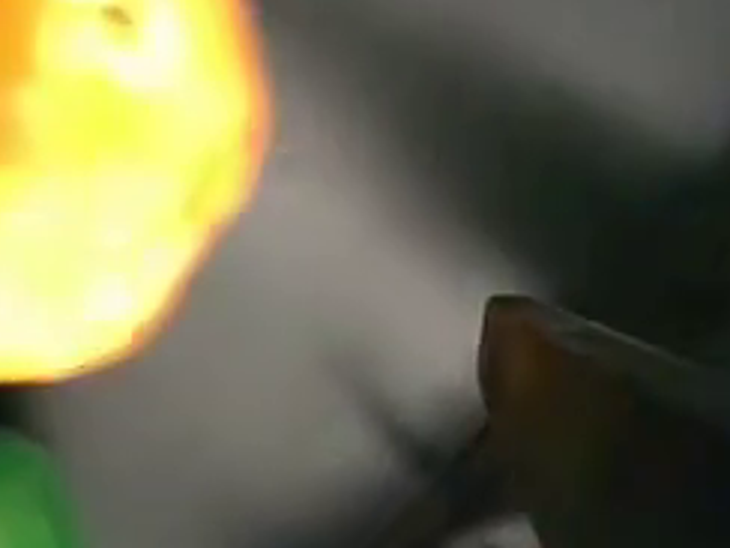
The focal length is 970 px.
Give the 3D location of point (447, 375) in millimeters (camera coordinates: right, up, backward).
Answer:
(21, -28, -288)

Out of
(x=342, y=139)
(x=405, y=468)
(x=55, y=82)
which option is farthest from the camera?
(x=405, y=468)

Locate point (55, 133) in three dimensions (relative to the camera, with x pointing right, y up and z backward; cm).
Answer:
(-5.2, 2.3, -15.7)

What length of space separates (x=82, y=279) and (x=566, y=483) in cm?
9.9

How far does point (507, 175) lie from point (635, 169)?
0.121 ft

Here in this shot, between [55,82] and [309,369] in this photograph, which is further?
[309,369]

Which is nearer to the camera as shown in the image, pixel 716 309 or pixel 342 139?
pixel 342 139

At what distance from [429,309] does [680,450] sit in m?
0.189

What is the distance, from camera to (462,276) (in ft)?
0.893

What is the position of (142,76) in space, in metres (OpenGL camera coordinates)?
(-0.037, 0.033, -0.157)

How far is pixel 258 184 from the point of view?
23.4 cm

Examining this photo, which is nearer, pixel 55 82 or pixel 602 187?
pixel 55 82

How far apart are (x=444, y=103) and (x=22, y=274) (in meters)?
0.117

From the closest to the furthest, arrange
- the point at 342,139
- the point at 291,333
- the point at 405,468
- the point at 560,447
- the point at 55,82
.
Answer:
the point at 560,447, the point at 55,82, the point at 342,139, the point at 291,333, the point at 405,468

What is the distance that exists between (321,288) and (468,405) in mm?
66

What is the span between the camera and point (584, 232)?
28.0cm

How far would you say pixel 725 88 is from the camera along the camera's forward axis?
0.272 metres

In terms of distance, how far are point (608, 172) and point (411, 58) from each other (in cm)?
6.8

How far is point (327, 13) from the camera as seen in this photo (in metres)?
0.219

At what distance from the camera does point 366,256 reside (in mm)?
257

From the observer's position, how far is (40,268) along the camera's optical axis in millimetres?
166

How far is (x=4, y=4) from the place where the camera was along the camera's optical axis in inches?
5.89

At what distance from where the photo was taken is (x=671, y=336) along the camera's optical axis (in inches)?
11.32
